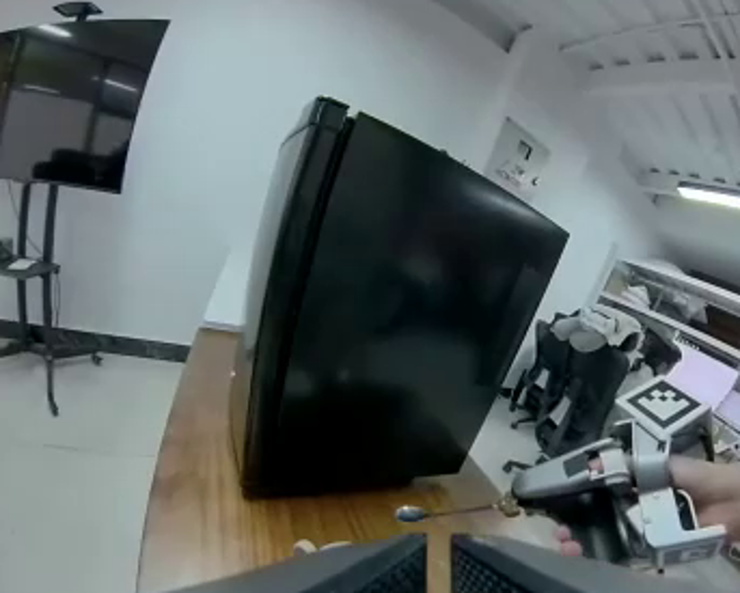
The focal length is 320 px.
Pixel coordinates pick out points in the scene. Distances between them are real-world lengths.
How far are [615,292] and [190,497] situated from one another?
3.78 meters

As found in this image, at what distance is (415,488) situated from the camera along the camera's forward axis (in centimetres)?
49.9

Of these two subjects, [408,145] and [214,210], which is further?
[214,210]

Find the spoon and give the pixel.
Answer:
(451, 509)

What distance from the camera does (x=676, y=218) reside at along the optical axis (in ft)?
9.29

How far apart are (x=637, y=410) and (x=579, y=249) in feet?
9.89

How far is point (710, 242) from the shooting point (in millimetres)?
2473

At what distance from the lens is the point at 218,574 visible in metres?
0.27

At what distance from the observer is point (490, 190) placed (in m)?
0.38

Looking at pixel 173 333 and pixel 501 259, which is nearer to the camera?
pixel 501 259

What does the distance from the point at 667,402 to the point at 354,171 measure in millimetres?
363

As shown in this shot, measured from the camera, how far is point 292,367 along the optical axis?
363 mm

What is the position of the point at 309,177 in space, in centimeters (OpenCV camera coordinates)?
(-5.9, -11.5, 32.2)

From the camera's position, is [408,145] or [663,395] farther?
[408,145]

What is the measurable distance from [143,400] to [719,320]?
5.84 m

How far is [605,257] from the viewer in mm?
2853

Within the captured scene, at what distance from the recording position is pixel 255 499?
39.5 centimetres

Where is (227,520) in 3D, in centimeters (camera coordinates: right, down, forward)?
(-19.7, 27.4, 34.7)
